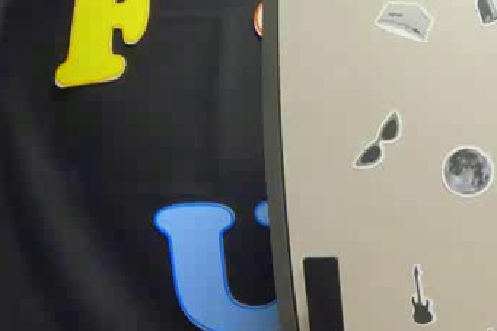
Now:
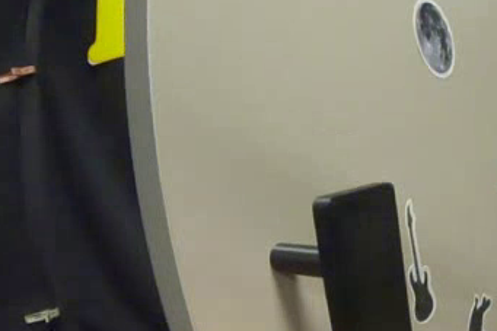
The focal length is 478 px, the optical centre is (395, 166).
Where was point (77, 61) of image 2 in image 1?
[41, 80]
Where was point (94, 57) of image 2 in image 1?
[64, 78]
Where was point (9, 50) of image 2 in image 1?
out of view
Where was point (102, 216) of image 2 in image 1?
[56, 254]
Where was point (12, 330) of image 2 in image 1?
out of view
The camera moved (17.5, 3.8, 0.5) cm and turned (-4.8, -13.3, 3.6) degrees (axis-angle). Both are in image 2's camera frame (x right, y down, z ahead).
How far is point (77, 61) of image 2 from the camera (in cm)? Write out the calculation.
In image 1: (41, 80)
Lens distortion: too large to triangulate
Depth ~ 89.4 cm
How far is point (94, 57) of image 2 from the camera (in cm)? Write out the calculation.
In image 1: (64, 78)
Lens distortion: too large to triangulate
Depth ~ 88.9 cm
